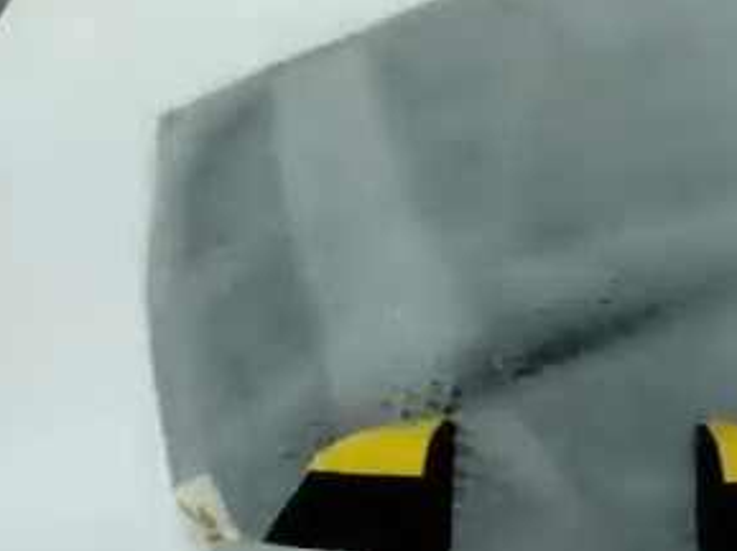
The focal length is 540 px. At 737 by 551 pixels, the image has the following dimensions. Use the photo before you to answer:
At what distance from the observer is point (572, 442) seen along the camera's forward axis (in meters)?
0.12

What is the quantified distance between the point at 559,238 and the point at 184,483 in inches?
5.56

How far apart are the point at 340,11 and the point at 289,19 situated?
0.097 feet

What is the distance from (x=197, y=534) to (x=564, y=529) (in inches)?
4.25

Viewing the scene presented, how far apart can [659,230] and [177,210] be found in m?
0.18

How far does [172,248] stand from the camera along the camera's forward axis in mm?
205

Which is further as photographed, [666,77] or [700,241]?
[666,77]

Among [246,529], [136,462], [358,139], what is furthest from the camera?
[358,139]

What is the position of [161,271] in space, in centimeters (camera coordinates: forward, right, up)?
(20.1, -8.2, -0.1)

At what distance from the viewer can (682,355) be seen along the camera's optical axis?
124 millimetres

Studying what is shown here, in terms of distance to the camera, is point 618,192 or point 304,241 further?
point 304,241

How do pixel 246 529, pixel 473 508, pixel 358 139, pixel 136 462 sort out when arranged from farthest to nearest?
pixel 358 139
pixel 136 462
pixel 246 529
pixel 473 508

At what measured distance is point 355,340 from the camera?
15.8cm

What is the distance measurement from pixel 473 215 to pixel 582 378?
0.06 meters

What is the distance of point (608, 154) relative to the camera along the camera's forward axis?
16.1 centimetres

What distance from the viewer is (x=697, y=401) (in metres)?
0.12

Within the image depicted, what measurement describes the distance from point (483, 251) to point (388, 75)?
9.5cm

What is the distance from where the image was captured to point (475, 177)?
173 mm

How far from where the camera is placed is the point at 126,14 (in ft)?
1.13

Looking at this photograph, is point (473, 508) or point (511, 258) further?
point (511, 258)

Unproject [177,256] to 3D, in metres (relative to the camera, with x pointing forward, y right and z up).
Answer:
(0.201, -0.075, 0.005)

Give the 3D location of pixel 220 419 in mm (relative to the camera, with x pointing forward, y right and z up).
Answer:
(163, -49, -44)

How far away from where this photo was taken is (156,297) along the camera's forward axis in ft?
0.64
